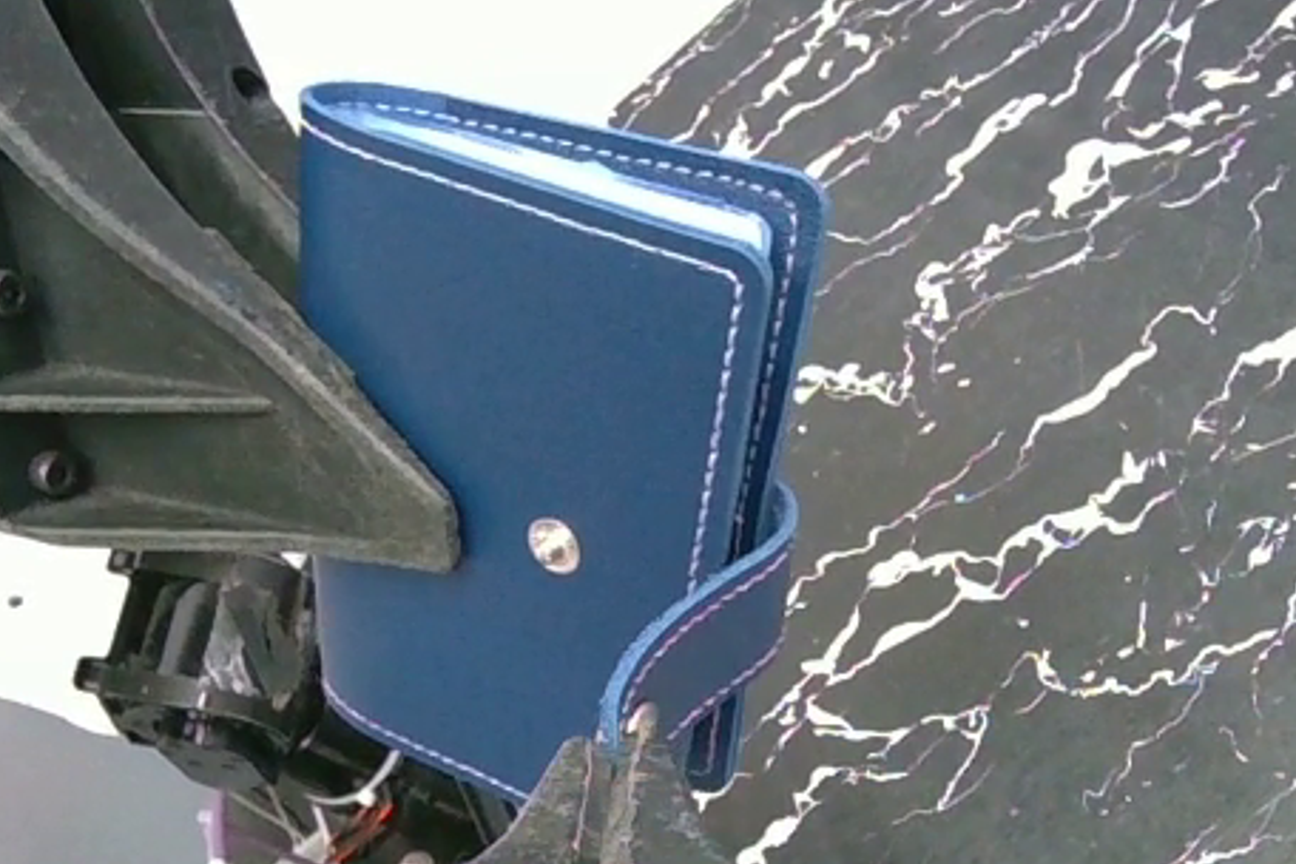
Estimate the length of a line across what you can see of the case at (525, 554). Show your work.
Real size: about 10.5 cm
Edge pixels: (501, 796), (568, 122)
Size in the image = sqrt((568 - 501)^2 + (796 - 122)^2) = 677 px
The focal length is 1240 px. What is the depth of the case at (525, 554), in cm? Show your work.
Distance from the camera = focal length * real size / size in the image = 1240 * 10.5 / 677 = 19.2 cm
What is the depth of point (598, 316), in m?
0.156
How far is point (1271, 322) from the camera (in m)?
0.449
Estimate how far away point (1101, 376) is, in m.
0.473
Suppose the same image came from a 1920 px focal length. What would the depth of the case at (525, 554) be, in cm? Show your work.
Distance from the camera = focal length * real size / size in the image = 1920 * 10.5 / 677 = 29.8 cm
